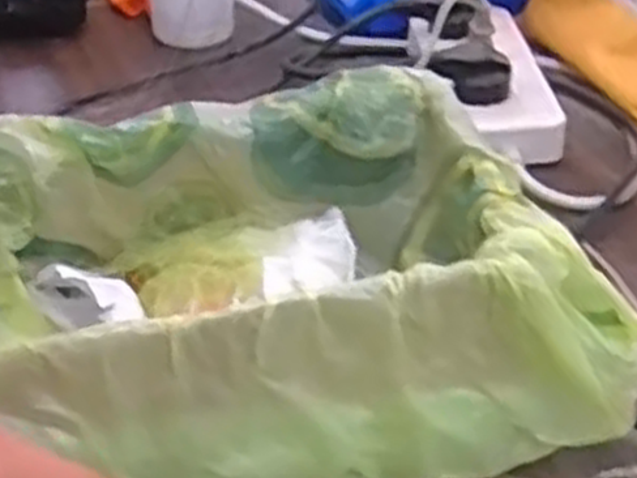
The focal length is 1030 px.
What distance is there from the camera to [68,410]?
372 mm

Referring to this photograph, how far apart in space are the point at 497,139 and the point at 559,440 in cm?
23.6

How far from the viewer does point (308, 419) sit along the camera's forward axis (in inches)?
15.68

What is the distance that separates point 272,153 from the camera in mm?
469

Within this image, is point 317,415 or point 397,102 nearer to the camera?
point 317,415

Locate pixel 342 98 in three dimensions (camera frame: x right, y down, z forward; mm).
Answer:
(11, -63, 469)

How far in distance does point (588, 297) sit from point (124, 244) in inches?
8.11

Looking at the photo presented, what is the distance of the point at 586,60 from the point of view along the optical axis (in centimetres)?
71.4

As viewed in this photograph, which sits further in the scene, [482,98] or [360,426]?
[482,98]

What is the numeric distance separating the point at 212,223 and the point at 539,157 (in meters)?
0.24

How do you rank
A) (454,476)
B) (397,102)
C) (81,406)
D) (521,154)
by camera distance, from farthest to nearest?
(521,154) > (397,102) > (454,476) > (81,406)

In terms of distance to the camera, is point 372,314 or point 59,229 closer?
point 372,314

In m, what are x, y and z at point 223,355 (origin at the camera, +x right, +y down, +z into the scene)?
(-0.035, 0.042, 0.376)

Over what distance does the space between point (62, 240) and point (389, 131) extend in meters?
0.16

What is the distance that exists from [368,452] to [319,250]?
0.303ft

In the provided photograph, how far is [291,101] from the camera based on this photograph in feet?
1.57

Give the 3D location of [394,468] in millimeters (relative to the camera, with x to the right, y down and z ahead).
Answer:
(30, 93, 427)

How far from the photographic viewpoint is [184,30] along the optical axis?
0.76 metres

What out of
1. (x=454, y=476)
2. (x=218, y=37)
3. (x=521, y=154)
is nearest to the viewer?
(x=454, y=476)

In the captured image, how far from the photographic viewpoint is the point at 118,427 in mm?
378

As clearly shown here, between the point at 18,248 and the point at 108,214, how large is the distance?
0.142 feet

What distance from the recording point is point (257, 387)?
0.39m

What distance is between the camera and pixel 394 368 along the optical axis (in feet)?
1.30
